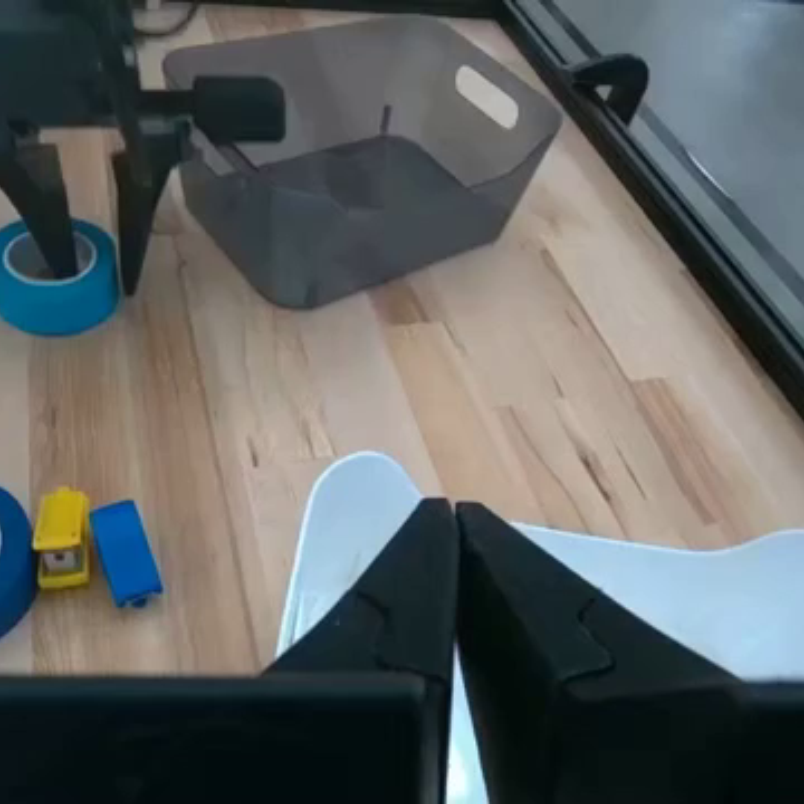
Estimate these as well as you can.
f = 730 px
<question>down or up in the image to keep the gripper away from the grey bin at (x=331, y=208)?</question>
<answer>Down.</answer>
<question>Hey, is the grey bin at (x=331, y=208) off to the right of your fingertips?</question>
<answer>Nope.</answer>
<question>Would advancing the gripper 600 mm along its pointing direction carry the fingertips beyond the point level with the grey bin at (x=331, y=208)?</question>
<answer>Yep.</answer>
